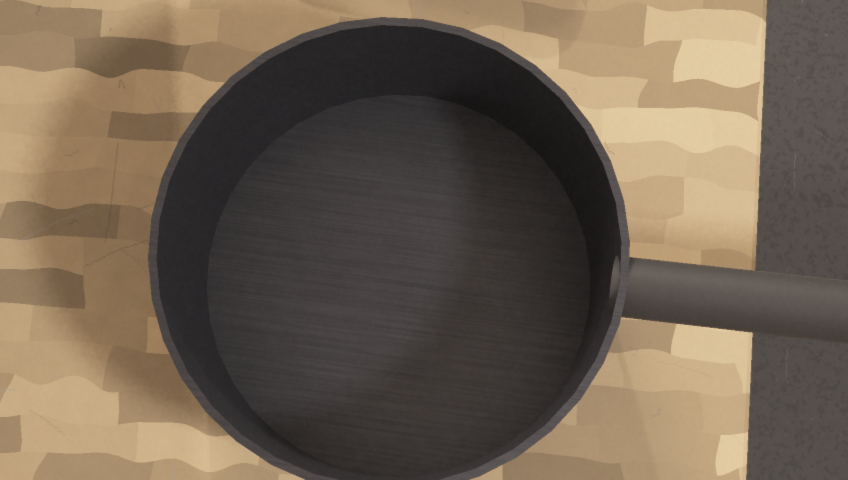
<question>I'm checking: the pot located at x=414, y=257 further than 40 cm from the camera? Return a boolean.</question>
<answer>True</answer>
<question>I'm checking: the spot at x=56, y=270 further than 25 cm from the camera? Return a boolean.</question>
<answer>True</answer>
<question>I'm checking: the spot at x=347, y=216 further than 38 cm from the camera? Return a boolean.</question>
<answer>True</answer>
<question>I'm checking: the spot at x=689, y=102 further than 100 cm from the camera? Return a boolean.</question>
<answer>False</answer>
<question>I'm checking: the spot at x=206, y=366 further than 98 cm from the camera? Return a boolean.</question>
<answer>False</answer>
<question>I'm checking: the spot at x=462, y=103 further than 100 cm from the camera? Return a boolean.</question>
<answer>False</answer>
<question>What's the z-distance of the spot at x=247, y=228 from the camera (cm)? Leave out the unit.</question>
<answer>61.0</answer>
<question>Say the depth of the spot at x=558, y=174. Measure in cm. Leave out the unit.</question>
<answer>60.4</answer>
